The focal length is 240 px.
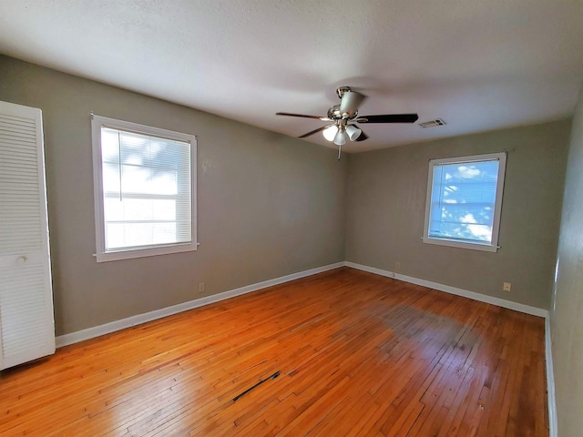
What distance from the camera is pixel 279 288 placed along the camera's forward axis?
3.95 m

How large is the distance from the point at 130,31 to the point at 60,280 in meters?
2.24

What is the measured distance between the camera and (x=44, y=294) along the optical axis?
2.00 meters

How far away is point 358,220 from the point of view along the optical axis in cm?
515

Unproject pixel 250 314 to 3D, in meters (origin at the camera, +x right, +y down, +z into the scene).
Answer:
(-0.52, 1.21, 2.99)

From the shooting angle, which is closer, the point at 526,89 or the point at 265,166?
the point at 526,89

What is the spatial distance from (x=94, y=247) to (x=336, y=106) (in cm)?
282

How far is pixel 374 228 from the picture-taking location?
4.87 meters

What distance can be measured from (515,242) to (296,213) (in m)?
3.24

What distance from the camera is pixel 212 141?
316 cm

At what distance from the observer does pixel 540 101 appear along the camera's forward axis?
2.43m

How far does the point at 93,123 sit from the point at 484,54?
3361 mm

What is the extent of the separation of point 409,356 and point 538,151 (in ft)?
10.4

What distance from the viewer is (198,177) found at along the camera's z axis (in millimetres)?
3057

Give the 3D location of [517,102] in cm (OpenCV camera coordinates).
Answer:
(235, -121, 247)

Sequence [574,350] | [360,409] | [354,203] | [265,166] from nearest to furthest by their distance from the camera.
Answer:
[574,350], [360,409], [265,166], [354,203]

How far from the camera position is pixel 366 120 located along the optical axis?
2238 mm

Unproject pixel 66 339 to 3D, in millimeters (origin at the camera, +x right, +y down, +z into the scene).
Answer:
(-2163, 1158, 2279)

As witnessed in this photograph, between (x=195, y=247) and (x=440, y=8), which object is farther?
(x=195, y=247)

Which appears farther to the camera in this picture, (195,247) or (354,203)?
(354,203)

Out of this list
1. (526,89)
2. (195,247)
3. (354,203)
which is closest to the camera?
(526,89)

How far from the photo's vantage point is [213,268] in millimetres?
3311

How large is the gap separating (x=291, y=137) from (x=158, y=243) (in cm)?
264
